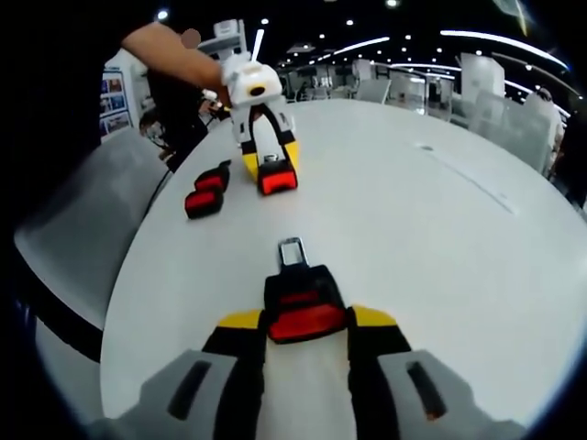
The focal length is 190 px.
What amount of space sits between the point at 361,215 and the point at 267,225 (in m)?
0.108

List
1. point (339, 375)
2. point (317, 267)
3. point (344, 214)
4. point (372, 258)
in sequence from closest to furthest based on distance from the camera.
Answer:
1. point (339, 375)
2. point (317, 267)
3. point (372, 258)
4. point (344, 214)

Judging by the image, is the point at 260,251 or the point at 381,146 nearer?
the point at 260,251

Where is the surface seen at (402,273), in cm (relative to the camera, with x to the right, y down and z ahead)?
(8.9, 4.2, 14.7)

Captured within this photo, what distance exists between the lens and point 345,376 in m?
0.093

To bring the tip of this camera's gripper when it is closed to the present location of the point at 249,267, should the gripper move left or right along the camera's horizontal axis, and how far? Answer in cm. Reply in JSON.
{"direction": "left", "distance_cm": 4.9}

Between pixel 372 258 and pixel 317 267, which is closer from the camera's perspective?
pixel 317 267

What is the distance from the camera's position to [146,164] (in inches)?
13.83

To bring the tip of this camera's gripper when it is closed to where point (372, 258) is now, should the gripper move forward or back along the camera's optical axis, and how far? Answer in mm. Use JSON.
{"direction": "forward", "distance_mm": 40}

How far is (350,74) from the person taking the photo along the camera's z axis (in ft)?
15.403

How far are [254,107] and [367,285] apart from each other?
0.286 metres

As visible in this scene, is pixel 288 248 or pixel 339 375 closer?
pixel 339 375

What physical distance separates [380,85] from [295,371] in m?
1.763

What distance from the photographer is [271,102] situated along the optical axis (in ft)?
0.822

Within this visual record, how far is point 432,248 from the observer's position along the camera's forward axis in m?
0.161

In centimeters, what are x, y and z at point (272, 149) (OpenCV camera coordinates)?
(-6.1, -17.5, 42.7)

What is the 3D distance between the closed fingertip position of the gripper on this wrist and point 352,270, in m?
0.058

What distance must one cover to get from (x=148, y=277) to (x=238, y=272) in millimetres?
120

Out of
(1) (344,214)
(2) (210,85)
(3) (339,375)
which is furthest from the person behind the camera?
(2) (210,85)

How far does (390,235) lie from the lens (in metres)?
0.184

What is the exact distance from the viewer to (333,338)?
0.115m

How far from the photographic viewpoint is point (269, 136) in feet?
1.803

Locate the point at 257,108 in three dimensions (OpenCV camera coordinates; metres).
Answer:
(-0.066, -0.183, 0.262)

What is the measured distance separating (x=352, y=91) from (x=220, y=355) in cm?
611.3

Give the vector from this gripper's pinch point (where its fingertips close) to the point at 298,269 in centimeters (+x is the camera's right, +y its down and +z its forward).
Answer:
(-0.4, -3.0, 1.2)

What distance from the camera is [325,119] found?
670 millimetres

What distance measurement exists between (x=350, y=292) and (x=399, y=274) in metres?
0.047
